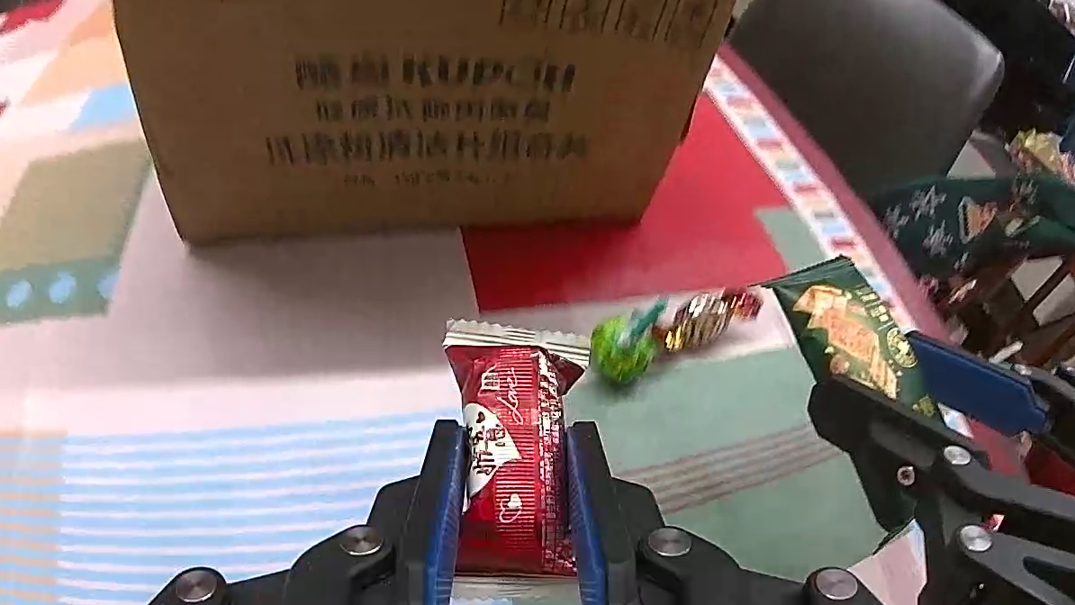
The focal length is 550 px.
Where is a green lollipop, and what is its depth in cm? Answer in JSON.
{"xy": [625, 351], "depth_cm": 21.3}
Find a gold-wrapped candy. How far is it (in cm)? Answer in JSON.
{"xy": [706, 313], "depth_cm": 23.1}
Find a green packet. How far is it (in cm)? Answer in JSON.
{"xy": [850, 336], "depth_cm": 14.3}
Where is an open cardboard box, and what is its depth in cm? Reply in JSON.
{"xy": [422, 66], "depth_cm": 18.4}
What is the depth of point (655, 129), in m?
0.230
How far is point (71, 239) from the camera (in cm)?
22.2
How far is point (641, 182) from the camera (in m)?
0.257
